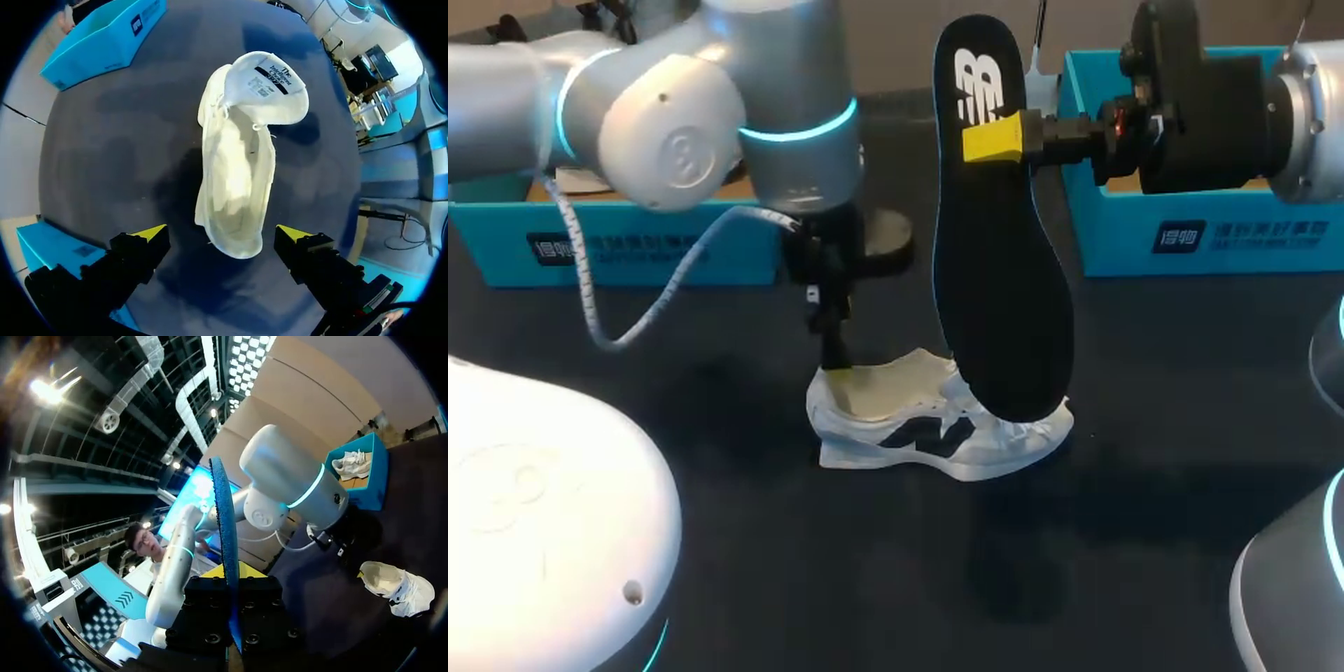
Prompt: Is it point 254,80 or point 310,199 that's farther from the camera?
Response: Point 310,199

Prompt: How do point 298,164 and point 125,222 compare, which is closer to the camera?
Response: Point 125,222

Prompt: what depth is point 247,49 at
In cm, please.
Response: 27.7 centimeters

